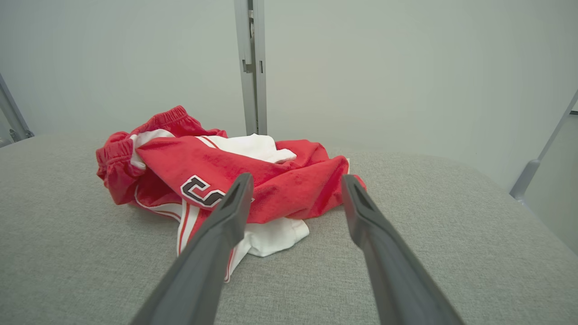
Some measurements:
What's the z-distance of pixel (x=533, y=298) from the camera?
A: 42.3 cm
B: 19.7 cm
B: 19.7 cm

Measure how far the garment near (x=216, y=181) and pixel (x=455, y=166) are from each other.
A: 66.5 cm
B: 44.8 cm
B: 44.8 cm

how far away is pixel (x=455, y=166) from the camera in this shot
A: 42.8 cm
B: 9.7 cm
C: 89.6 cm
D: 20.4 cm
A: 42.8 cm

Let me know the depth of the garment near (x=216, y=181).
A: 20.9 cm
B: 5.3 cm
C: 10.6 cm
A: 20.9 cm

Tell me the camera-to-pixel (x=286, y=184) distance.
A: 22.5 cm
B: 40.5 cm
A: 22.5 cm

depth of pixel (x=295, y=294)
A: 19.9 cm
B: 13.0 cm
A: 19.9 cm

